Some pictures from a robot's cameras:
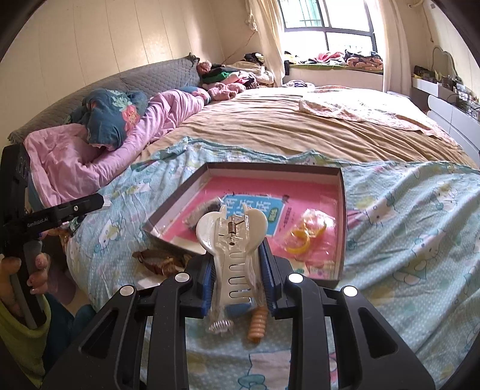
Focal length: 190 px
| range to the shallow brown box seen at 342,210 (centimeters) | 24.7 |
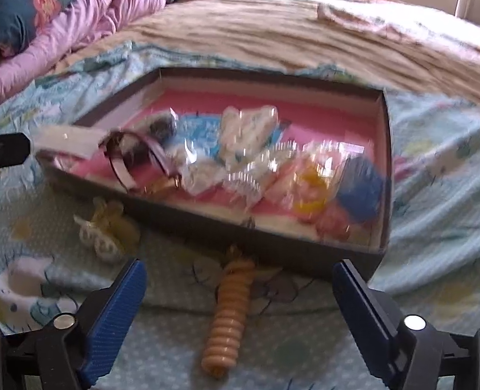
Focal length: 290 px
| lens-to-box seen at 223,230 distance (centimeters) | 16.5 |
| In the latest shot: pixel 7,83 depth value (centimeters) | 45.8 |
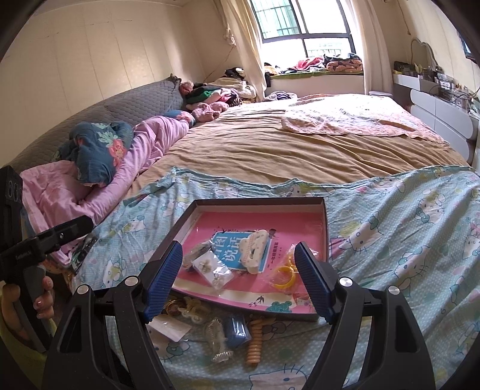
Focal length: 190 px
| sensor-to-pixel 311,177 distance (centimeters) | 45.7 |
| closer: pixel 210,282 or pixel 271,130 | pixel 210,282 |
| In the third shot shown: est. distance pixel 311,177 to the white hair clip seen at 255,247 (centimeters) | 27.0 |
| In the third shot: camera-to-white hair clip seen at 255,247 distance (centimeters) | 29.2 |
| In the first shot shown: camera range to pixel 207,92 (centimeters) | 150.4 |
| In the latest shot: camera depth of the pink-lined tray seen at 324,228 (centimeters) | 29.2 |
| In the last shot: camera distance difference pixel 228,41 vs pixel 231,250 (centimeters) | 168.6 |
